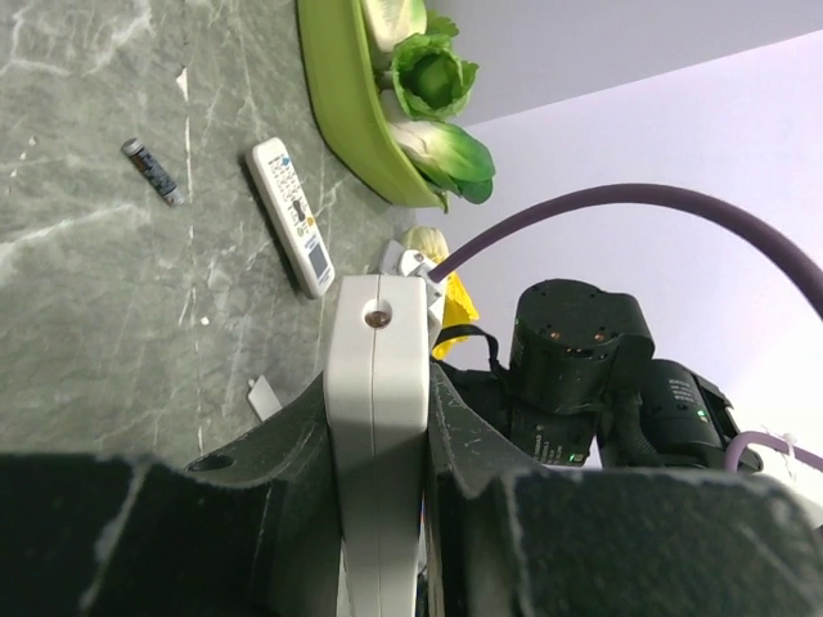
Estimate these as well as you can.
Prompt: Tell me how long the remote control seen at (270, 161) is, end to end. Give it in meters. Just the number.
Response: 0.129

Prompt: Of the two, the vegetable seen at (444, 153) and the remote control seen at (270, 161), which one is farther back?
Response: vegetable

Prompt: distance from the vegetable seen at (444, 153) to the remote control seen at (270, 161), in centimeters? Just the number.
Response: 27.9

